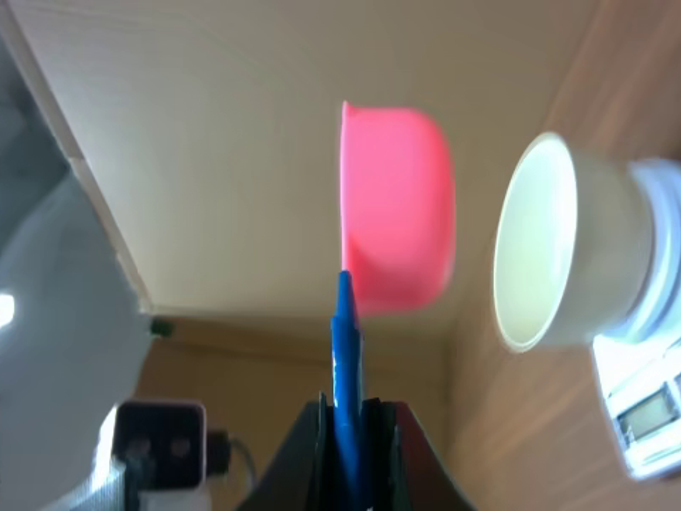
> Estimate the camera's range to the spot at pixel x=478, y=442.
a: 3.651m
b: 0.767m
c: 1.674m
b: 0.767m
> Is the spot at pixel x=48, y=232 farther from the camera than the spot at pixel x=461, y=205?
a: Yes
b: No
a: Yes
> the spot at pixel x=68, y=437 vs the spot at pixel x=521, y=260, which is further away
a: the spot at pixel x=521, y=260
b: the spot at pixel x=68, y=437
b: the spot at pixel x=68, y=437
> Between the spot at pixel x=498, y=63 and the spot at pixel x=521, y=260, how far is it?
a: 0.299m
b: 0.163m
a: 0.299m
